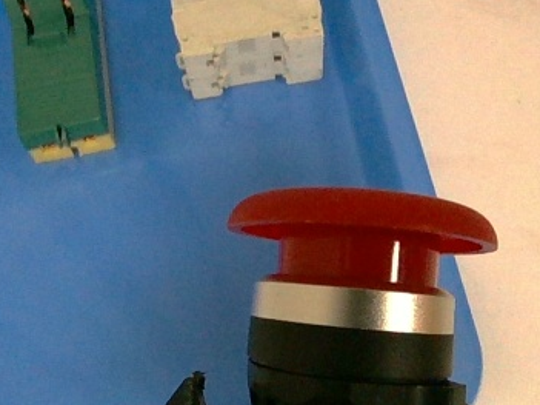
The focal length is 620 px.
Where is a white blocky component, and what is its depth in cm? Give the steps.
Location: (245, 31)
Edge pixels: (175, 31), (321, 12)
Size in pixels = √((321 − 175)² + (31 − 12)²) = 147 px
True size ≈ 7.4 cm
Depth = focal length × true size ÷ size in pixels = 620 × 7.4 ÷ 147 = 31.2 cm
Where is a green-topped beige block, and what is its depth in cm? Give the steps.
Location: (53, 60)
Edge pixels: (13, 40), (99, 30)
Size in pixels = √((99 − 13)² + (40 − 30)²) = 87 px
True size ≈ 4.4 cm
Depth = focal length × true size ÷ size in pixels = 620 × 4.4 ÷ 87 = 31.4 cm
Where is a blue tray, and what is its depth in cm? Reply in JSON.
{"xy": [73, 336], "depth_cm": 28.6}
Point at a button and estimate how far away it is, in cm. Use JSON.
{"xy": [360, 224], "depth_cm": 7.9}
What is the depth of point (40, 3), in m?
0.316
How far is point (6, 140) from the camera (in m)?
0.331
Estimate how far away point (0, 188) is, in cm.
32.0
